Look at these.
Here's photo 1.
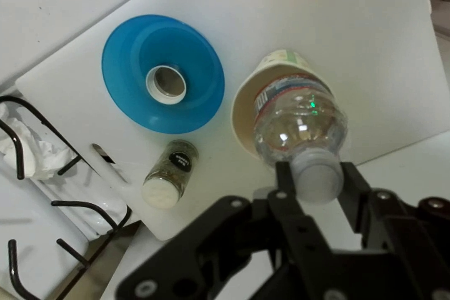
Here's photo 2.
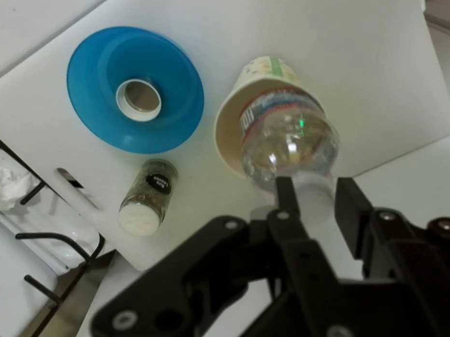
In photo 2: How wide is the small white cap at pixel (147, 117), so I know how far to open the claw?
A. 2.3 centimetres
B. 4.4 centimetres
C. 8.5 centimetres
B
